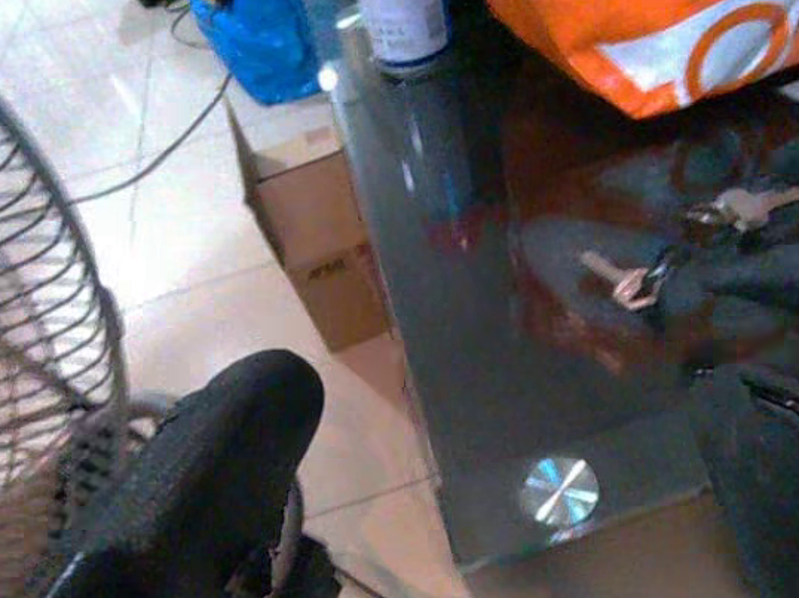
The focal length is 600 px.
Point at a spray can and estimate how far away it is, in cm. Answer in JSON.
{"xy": [407, 21], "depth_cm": 40.9}
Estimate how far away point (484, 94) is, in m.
0.41
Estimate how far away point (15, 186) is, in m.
0.24
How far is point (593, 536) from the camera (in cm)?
24.0
